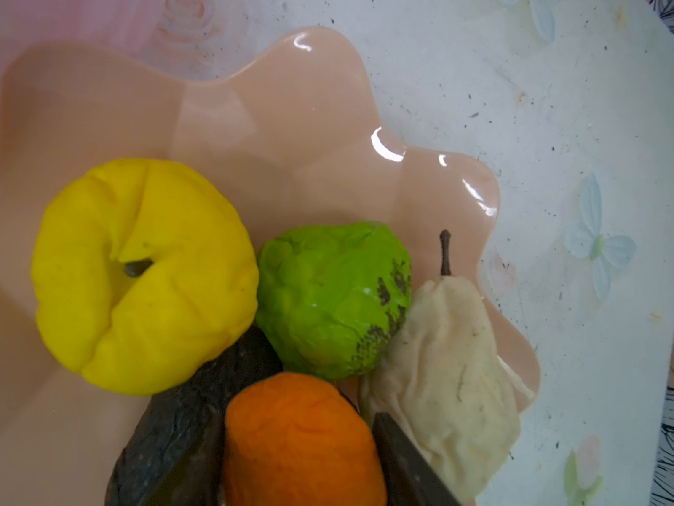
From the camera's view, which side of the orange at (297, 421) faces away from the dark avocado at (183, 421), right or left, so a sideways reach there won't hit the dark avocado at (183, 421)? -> Right
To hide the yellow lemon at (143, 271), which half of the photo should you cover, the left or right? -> Left
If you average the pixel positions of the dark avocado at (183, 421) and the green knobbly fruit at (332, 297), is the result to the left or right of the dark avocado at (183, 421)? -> Right
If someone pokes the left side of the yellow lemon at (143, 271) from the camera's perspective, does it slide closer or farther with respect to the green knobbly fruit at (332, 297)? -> Closer
